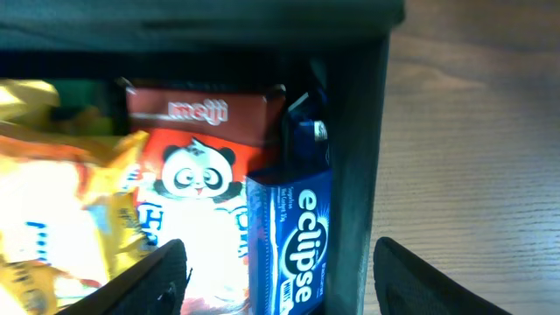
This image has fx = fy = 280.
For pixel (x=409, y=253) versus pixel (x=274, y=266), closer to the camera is pixel (x=409, y=253).
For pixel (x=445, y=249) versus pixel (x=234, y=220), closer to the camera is pixel (x=234, y=220).
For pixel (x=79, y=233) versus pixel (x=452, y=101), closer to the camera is pixel (x=79, y=233).
